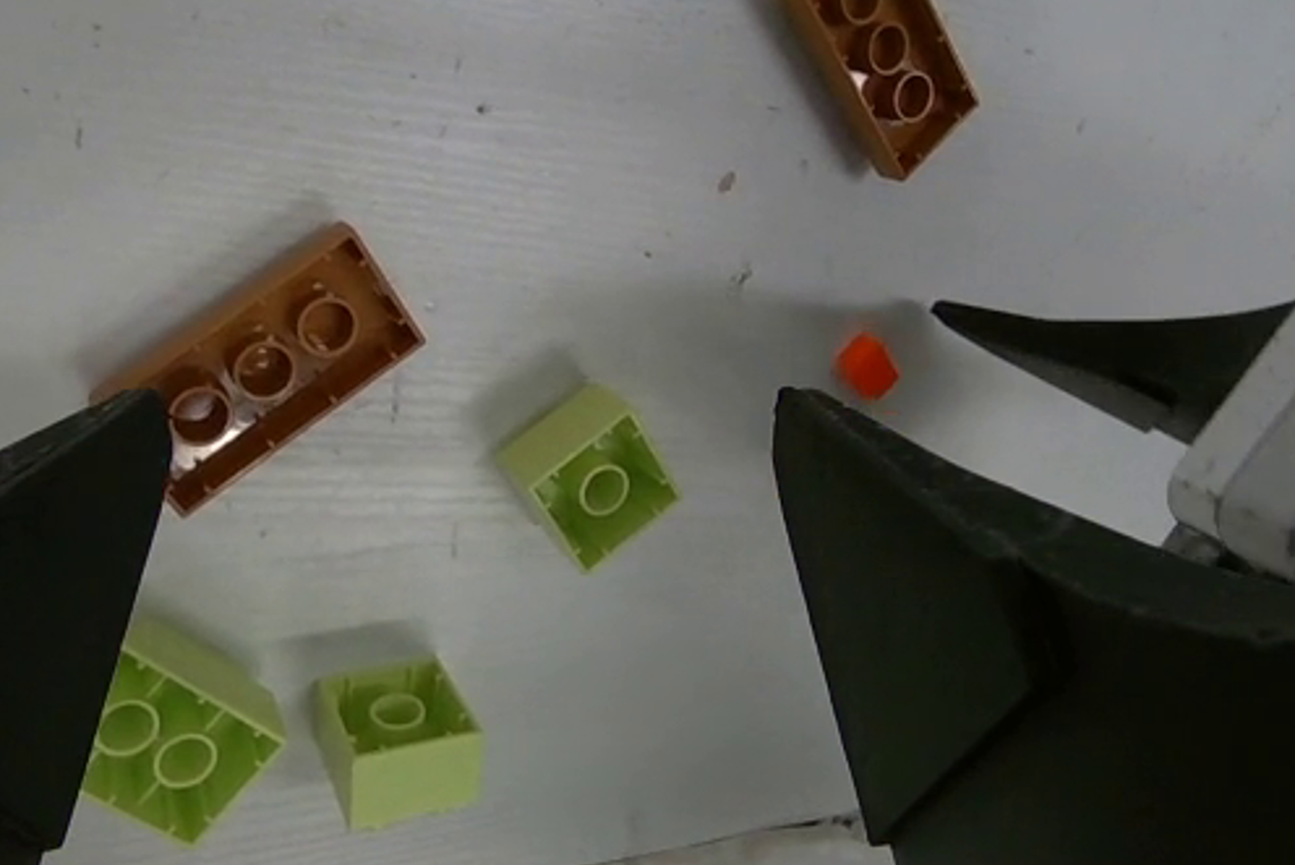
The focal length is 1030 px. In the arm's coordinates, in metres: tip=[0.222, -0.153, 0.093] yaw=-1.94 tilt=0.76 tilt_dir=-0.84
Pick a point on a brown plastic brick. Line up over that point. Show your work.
Brown plastic brick: at (319, 325)
Where the gripper would land: (332, 301)
Gap right in the picture: about -0.002 m
Gap up in the picture: about -0.005 m
Picture right, in the arm's axes = (cos(yaw), sin(yaw)) = (cos(-1.94), sin(-1.94)) = (-0.361, -0.933)
Picture up, in the arm's axes = (-sin(yaw), cos(yaw)) = (0.933, -0.361)
Move = gap right * picture right + gap up * picture up = -0.002 * (-0.361, -0.933) + (-0.005) * (0.933, -0.361) = (-0.004, 0.004) m
Goal = tip + move = (0.222, -0.153) + (-0.004, 0.004) = (0.218, -0.149) m
Distance to move = sqrt((-0.004)^2 + 0.004^2) = 0.006 m
Lined up before the move (within 0.02 m)? 0.006 < 0.02, so yes
